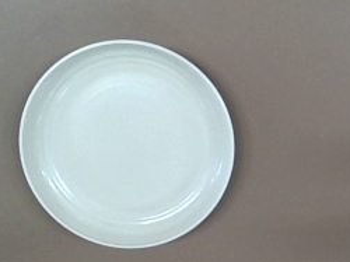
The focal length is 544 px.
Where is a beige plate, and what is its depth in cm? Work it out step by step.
Location: (126, 143)
Endpoints: (19, 144), (234, 144)
Apparent size = 234 - 19 = 215 px
Real size ≈ 20.0 cm
Depth = focal length * real size / apparent size = 544 * 20.0 / 215 = 50.6 cm
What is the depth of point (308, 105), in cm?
52.6
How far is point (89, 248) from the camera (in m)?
0.556
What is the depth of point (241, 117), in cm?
52.7
